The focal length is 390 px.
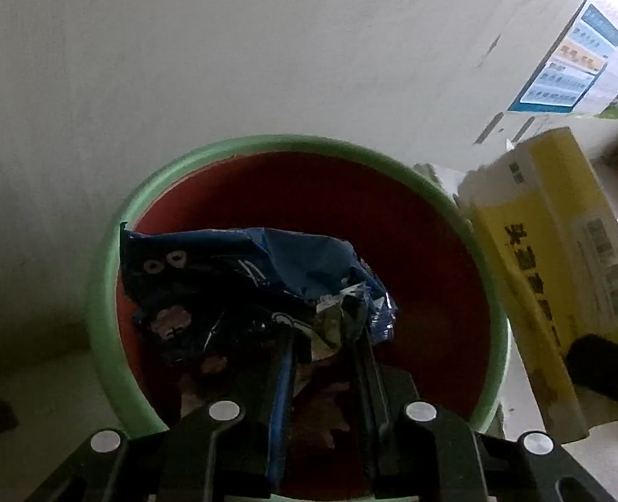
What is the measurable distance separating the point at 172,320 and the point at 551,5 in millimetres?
634

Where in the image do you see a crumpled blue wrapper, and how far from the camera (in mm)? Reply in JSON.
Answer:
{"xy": [253, 280], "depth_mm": 114}

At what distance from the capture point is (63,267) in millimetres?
391

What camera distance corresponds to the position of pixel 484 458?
0.066 m

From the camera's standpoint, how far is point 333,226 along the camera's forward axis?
0.301 metres

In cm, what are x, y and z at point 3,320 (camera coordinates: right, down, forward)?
(-40.8, 9.4, 38.8)

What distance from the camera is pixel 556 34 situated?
483 millimetres

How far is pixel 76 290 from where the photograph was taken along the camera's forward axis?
0.438 meters

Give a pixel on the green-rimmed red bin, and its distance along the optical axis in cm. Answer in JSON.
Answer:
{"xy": [105, 261], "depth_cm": 16.3}

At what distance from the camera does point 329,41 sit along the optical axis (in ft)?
1.079

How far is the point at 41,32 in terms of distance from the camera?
18.4 cm

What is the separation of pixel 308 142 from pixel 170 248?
0.172m

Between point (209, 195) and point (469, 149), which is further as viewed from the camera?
point (469, 149)

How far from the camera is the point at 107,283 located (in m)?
0.157

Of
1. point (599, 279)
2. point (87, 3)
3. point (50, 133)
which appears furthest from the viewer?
point (50, 133)

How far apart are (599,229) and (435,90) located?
0.431 metres

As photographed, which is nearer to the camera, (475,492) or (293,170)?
(475,492)

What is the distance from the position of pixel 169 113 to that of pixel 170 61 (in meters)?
0.055

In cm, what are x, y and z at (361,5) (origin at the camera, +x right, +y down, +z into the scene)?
(4.7, -22.8, 30.4)
